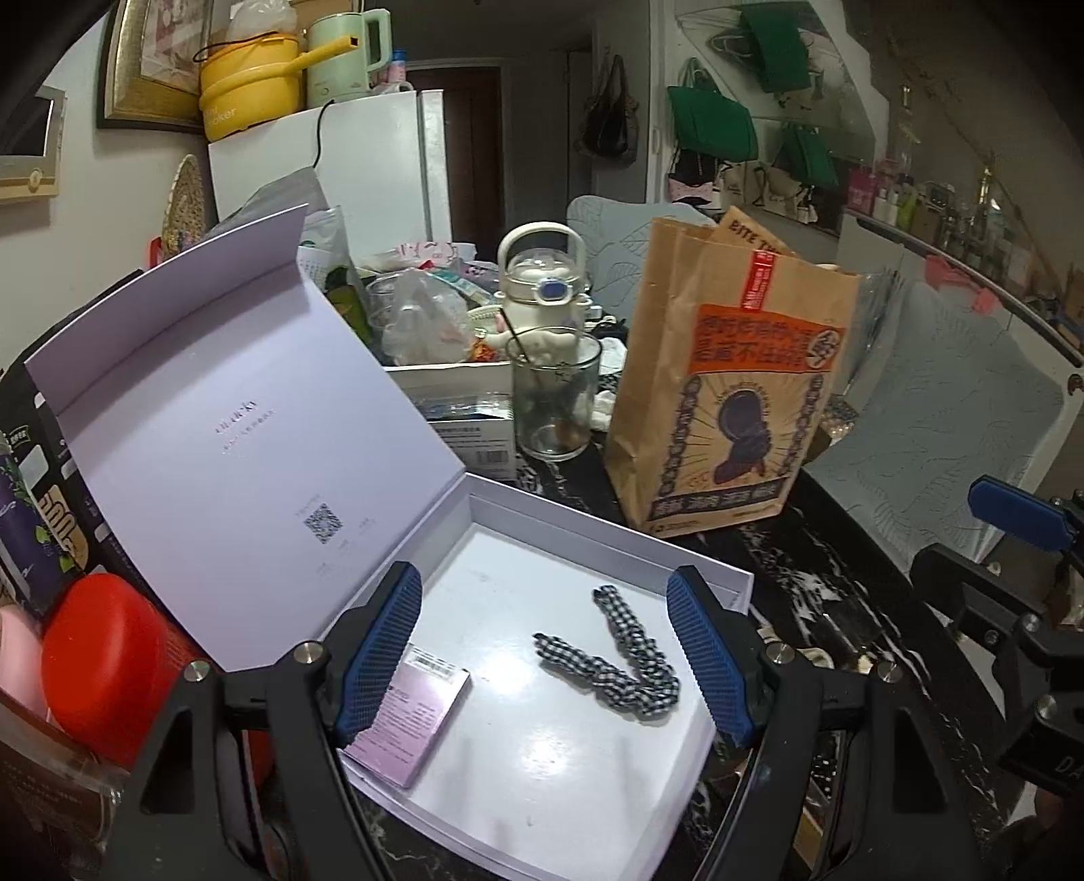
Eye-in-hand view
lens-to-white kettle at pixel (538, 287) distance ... 0.390 m
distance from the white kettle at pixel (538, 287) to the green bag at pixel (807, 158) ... 2.203 m
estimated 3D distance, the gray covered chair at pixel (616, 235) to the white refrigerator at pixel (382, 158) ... 0.504 m
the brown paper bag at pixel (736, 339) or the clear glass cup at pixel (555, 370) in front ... the brown paper bag
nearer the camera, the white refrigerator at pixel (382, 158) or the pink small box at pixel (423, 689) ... the pink small box
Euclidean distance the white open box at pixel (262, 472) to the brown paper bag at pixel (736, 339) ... 0.294 m
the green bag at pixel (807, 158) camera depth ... 1.388 m
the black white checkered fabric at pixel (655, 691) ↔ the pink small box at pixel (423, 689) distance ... 0.141 m
